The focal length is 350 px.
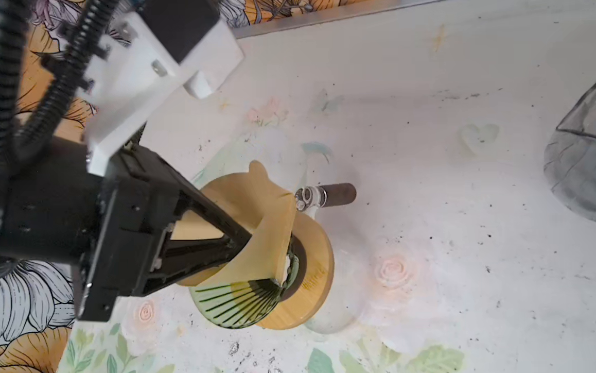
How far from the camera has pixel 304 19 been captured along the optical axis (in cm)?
59.3

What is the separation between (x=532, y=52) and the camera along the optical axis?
1.307ft

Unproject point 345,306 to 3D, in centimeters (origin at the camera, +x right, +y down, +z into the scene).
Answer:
(5.2, 12.7, 37.5)

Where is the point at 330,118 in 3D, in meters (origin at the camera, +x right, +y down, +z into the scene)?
(0.042, -0.080, 0.487)

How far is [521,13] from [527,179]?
0.594 ft

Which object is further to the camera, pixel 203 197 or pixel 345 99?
pixel 345 99

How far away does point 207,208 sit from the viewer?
192 millimetres

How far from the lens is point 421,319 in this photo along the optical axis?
0.337 m

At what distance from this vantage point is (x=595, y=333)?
0.280 metres

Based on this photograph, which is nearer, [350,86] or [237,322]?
[237,322]

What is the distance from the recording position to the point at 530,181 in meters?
0.347

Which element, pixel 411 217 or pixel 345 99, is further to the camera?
pixel 345 99

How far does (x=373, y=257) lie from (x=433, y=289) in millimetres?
68

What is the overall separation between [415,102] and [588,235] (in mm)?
212

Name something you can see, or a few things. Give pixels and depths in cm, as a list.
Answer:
- green dripper (233, 301): 23.5 cm

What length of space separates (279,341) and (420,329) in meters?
0.161

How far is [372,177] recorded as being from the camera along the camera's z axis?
42.3 cm

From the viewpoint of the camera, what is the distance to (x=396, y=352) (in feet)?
1.097
